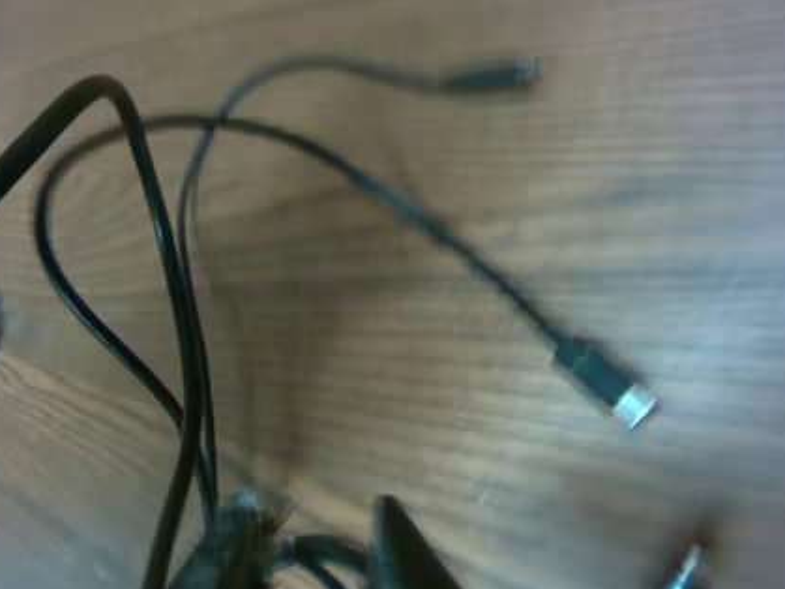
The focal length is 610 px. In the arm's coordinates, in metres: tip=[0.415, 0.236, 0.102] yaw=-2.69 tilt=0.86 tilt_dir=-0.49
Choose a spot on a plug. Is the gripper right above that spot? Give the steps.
Plug: at (609, 385)
Going straight down, the gripper lands at: (535, 488)
Offset right in the image ≈ 0.023 m
Offset up in the image ≈ 0.030 m
Image right, in the arm's axes = (cos(yaw), sin(yaw)) = (cos(-2.69), sin(-2.69)) = (-0.900, -0.436)
Image up, in the arm's axes = (-sin(yaw), cos(yaw)) = (0.436, -0.900)
Move = offset right * image right + offset up * image up = 0.023 * (-0.900, -0.436) + 0.030 * (0.436, -0.900) = (-0.008, -0.037) m
Target = tip + move = (0.415, 0.236) + (-0.008, -0.037) = (0.407, 0.199) m
Distance to move = sqrt((-0.008)^2 + (-0.037)^2) = 0.038 m
Lined up (within 0.02 m)? 0.038 >= 0.02, so no
